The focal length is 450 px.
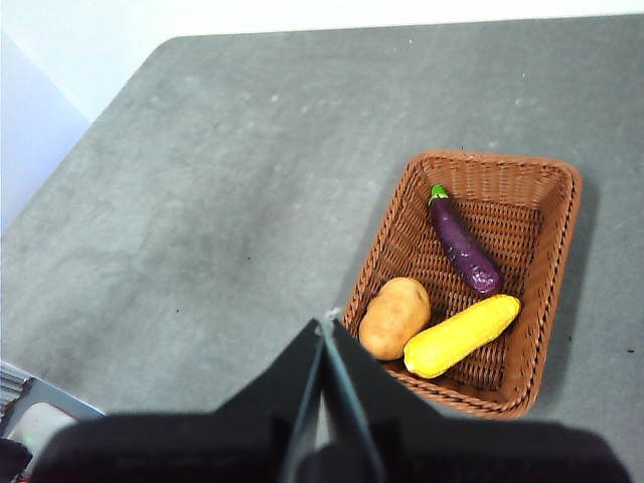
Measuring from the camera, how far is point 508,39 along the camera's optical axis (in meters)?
0.714

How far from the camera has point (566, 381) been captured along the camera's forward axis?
1.439ft

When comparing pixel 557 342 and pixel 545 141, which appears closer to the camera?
pixel 557 342

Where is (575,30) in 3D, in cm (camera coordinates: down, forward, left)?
(-31.4, 68.1, -36.7)

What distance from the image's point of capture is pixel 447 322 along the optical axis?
44.3 centimetres

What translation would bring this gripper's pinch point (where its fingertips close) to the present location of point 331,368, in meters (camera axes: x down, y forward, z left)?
(0.004, -0.027, 0.000)

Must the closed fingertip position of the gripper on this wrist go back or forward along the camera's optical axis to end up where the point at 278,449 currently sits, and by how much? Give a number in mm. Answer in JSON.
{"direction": "back", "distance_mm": 71}

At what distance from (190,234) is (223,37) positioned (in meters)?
0.527

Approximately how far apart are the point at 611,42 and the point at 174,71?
80.8 cm

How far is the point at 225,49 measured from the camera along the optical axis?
96.4 centimetres

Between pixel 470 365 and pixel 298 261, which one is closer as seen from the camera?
pixel 470 365

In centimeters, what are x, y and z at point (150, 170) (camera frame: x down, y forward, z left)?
(-12.4, 81.1, 32.0)

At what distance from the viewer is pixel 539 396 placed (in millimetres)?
438

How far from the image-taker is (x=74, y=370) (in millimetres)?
624

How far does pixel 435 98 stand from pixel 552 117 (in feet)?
0.557

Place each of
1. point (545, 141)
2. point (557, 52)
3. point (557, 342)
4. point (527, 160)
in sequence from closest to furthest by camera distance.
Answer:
point (557, 342) < point (527, 160) < point (545, 141) < point (557, 52)

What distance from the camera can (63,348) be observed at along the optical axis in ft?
2.135

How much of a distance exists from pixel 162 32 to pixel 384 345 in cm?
98.8

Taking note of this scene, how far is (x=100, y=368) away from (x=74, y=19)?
989mm

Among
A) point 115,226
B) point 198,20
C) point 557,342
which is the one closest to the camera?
point 557,342

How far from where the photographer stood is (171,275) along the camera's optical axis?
26.11 inches

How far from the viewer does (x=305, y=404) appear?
0.283 feet

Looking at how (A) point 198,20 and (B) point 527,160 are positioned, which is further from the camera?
(A) point 198,20

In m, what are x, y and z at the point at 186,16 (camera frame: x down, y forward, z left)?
(-0.496, 1.012, 0.318)

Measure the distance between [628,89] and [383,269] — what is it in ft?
1.350

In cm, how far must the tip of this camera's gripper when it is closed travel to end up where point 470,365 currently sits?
37.0

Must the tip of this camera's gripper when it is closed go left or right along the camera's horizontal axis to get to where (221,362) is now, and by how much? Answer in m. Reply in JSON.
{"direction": "left", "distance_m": 0.134}
